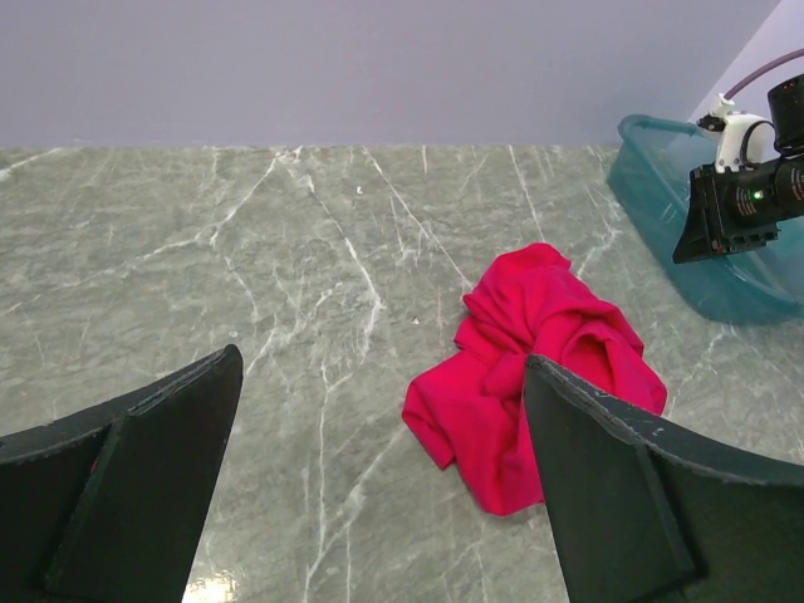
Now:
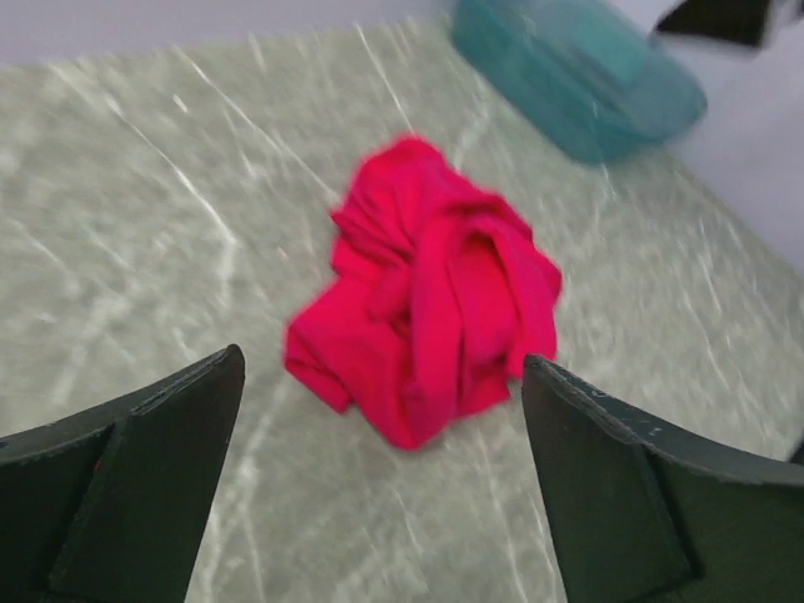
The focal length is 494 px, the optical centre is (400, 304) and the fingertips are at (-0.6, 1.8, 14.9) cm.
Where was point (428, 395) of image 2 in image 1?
[525, 468]
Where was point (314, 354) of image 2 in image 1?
[430, 411]
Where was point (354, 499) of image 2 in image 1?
[440, 548]
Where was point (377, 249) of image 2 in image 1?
[498, 334]
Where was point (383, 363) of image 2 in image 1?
[489, 432]
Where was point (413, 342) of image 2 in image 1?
[520, 418]
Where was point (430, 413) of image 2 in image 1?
[523, 486]
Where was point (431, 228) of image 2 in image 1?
[550, 325]
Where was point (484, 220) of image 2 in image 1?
[599, 327]
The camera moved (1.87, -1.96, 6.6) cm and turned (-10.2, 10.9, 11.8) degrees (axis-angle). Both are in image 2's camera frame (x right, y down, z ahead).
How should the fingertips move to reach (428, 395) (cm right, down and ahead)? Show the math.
Match in image 1: (525, 468)
Lens distortion: small
Corrected for the turn = (525, 468) rotated by (10.2, -10.9, -11.8) degrees = (446, 354)
Shift in y = 354 - 395 = -41 px
Pixels from centre = 354 - 304 = 50 px
Depth = (focal length * move down - pixels from centre * move ahead) / shift = (494 * (-1.96) - 50 * 6.6) / (-41) = (-968.24 - 330) / (-41) = -1298.24 / (-41) = 31.7 cm
Right of the camera = (x - centre x) * depth / focal length = (428 - 400) * 31.7 / 494 = 1.8 cm
Down from the camera = (y - centre y) * depth / focal length = (395 - 304) * 31.7 / 494 = 5.8 cm
Offset = (right, down, depth) - fingertips = (1.8, 5.8, 31.7) - (-0.6, 1.8, 14.9) = (2.4, 4.0, 16.8) cm
Between the fingers? no
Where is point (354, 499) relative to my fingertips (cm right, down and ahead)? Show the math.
Match in image 1: (440, 548)
Lens distortion: small
Corrected for the turn = (440, 548) rotated by (10.2, -10.9, -11.8) degrees = (384, 443)
Shift in y = 443 - 499 = -56 px
Pixels from centre = 443 - 304 = 139 px
Depth = (focal length * move down - pixels from centre * move ahead) / shift = (494 * (-1.96) - 139 * 6.6) / (-56) = (-968.24 - 917.4) / (-56) = -1885.64 / (-56) = 33.7 cm
Right of the camera = (x - centre x) * depth / focal length = (354 - 400) * 33.7 / 494 = -3.1 cm
Down from the camera = (y - centre y) * depth / focal length = (499 - 304) * 33.7 / 494 = 13.3 cm
Offset = (right, down, depth) - fingertips = (-3.1, 13.3, 33.7) - (-0.6, 1.8, 14.9) = (-2.5, 11.5, 18.8) cm
Between the fingers? no
